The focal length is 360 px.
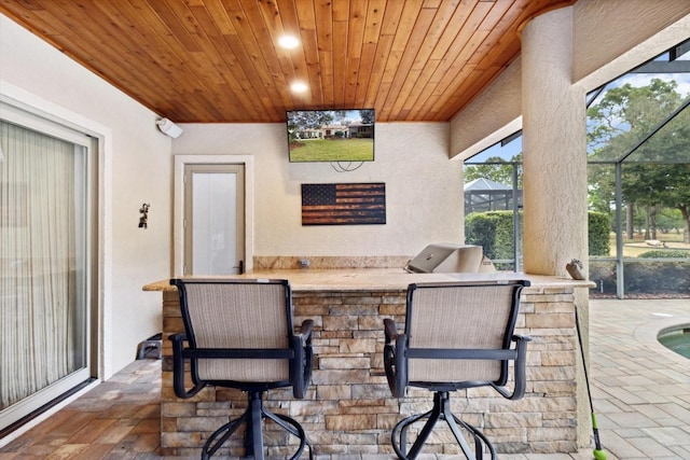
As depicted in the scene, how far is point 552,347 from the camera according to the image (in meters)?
2.00

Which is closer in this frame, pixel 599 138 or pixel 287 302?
pixel 287 302

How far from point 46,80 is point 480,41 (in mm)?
2927

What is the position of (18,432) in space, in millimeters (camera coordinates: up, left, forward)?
(-1259, 2025, 2232)

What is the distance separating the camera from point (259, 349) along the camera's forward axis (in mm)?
1555

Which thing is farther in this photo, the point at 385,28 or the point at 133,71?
the point at 133,71

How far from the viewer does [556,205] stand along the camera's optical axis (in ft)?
6.77

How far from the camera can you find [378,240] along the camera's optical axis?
4227mm

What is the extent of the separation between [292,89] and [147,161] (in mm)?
1720

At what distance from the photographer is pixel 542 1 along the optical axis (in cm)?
199

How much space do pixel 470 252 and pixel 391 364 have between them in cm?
130

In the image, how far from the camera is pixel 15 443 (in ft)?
7.05

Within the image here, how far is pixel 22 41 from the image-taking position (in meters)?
2.22

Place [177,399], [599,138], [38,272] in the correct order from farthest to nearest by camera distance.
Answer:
[599,138]
[38,272]
[177,399]

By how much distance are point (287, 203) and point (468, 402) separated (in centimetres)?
292

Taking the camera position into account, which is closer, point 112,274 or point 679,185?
point 112,274

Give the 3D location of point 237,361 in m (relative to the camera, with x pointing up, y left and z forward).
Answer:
(-0.59, 0.48, 1.60)

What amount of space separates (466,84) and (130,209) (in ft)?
10.8

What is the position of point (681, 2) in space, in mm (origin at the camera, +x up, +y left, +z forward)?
(972, -1440, 1536)

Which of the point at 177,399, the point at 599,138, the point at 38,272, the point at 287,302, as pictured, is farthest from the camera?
the point at 599,138

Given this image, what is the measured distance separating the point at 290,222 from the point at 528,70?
2.84 meters

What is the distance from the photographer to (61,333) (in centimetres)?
273

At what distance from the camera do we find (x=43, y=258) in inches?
100
